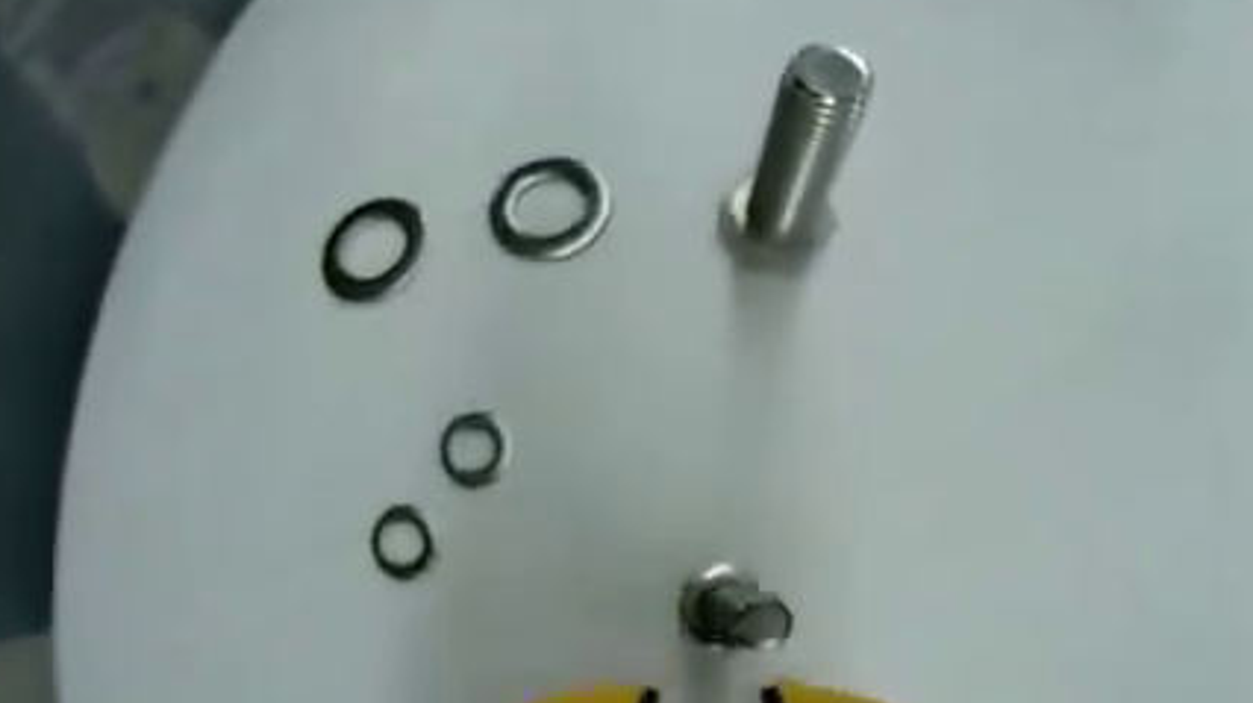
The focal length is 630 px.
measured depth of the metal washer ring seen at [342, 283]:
6.4 in.
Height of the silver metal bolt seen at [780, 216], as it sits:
2.6 in.
